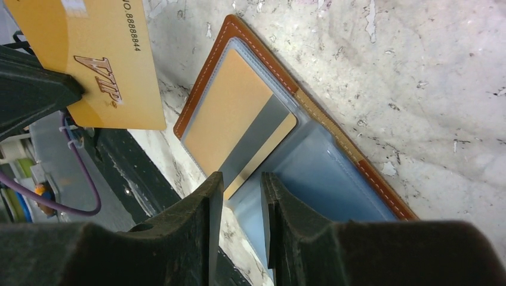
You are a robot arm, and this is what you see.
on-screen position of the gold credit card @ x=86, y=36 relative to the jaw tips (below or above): above
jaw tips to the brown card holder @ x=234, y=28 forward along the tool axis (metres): 0.055
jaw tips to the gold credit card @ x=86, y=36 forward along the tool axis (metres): 0.030
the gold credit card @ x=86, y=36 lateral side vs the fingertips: left
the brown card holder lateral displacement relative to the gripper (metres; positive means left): 0.003
